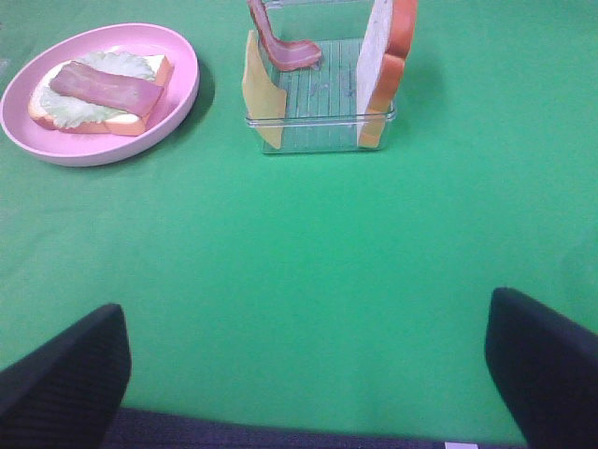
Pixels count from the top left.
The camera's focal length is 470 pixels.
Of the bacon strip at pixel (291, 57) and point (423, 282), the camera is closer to point (423, 282).
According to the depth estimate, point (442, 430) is 30 cm from the camera.
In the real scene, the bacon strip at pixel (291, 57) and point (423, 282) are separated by 29 cm, point to point.
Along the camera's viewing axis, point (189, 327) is 35 cm out.
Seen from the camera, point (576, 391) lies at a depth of 9 cm.
